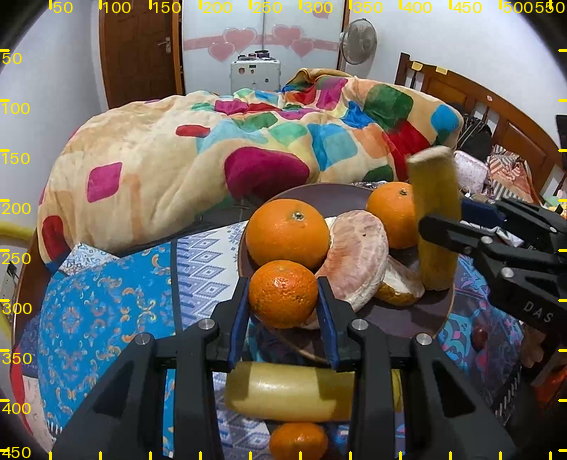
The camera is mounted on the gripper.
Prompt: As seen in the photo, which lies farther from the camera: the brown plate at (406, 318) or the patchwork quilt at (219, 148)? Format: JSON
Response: {"result": "patchwork quilt"}

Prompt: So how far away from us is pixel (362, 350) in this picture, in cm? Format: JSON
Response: {"result_cm": 6.4}

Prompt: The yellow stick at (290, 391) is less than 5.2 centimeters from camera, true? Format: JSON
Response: {"result": false}

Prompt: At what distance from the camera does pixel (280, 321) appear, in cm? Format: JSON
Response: {"result_cm": 9.7}

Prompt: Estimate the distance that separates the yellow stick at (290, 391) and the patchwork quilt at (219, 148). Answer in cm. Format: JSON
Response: {"result_cm": 35.2}

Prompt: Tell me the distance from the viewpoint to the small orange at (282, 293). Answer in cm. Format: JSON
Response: {"result_cm": 9.7}

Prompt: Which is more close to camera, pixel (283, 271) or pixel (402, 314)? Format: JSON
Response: {"result": "pixel (283, 271)"}

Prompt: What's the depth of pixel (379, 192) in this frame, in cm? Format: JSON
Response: {"result_cm": 18.3}

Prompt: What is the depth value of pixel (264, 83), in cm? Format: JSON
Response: {"result_cm": 131.0}

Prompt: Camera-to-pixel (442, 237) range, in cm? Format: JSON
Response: {"result_cm": 10.9}

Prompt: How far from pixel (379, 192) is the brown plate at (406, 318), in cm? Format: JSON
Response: {"result_cm": 11.2}

